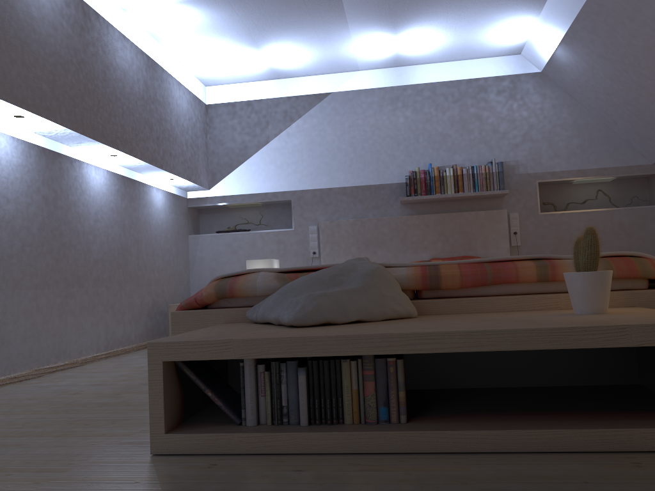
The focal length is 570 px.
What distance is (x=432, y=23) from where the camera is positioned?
4347 millimetres

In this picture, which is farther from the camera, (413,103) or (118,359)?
(413,103)

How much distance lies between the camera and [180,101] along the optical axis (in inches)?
190

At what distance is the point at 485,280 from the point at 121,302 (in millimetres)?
2864

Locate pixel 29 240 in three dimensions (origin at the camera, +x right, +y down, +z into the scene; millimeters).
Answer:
(-1648, -30, 3139)

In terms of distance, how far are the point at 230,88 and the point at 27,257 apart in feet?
9.50

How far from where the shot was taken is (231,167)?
17.7 ft

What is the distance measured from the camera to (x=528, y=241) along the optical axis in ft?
16.3

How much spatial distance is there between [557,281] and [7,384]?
2.66 metres

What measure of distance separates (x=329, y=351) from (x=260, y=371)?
239 millimetres

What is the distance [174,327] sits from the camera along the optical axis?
222cm

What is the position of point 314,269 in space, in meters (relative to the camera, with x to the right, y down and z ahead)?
(-0.06, 0.10, 2.41)

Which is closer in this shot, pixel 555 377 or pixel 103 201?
pixel 555 377

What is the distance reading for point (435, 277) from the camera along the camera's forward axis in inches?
85.2

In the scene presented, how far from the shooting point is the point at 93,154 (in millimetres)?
3796

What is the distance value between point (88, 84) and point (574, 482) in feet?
10.8

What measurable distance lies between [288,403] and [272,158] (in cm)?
399

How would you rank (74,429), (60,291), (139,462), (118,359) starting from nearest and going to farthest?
(139,462), (74,429), (60,291), (118,359)

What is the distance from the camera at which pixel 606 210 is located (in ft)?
16.0

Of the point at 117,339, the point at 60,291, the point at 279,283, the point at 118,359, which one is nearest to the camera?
the point at 279,283

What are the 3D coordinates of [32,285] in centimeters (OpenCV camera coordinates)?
(-163, 22, 314)

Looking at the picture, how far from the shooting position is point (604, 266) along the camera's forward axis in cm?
209

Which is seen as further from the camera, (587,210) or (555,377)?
(587,210)
